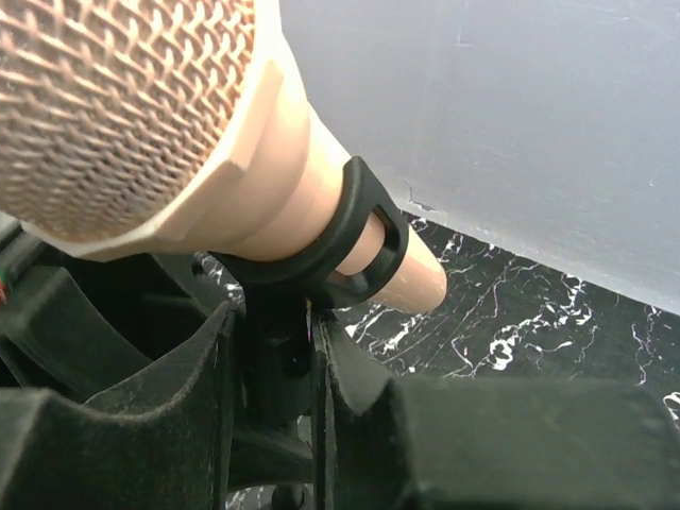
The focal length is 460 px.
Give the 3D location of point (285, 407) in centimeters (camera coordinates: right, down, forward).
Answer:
(-1.7, 4.8, 14.3)

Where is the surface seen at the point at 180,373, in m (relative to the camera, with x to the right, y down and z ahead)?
(-0.031, 0.023, 0.085)

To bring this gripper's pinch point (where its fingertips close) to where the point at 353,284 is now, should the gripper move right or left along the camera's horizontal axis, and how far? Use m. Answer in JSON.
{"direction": "right", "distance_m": 0.024}

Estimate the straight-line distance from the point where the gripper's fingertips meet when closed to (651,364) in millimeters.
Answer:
490

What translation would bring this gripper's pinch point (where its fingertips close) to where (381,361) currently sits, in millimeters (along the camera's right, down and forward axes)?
(63, 91, 333)

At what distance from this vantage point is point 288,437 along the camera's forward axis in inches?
6.00

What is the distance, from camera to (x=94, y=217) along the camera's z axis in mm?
69

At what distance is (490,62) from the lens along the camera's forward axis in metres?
0.569

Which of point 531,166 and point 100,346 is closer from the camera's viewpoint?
point 100,346

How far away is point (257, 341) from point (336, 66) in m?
0.649

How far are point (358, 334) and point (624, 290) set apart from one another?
331mm

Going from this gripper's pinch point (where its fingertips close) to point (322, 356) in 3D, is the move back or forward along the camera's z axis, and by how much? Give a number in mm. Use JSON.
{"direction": "back", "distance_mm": 50}

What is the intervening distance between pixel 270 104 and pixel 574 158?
571 mm

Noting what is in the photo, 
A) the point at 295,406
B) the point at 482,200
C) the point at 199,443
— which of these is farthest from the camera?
the point at 482,200

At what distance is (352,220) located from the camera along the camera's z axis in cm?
10.6

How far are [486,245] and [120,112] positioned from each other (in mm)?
631

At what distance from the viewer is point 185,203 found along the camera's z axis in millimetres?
73

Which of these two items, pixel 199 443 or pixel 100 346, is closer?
pixel 199 443

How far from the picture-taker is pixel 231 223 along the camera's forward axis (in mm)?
86

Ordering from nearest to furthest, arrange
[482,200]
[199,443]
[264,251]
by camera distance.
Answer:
1. [199,443]
2. [264,251]
3. [482,200]

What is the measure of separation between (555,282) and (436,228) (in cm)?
16.9

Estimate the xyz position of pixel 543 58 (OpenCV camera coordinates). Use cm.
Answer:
(22.6, -21.9, 53.5)

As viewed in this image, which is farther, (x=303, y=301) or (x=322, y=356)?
(x=303, y=301)

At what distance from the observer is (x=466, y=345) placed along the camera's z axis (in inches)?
19.75

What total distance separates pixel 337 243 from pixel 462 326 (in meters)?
0.448

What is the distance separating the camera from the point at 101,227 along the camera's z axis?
7.2 cm

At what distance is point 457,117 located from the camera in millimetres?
625
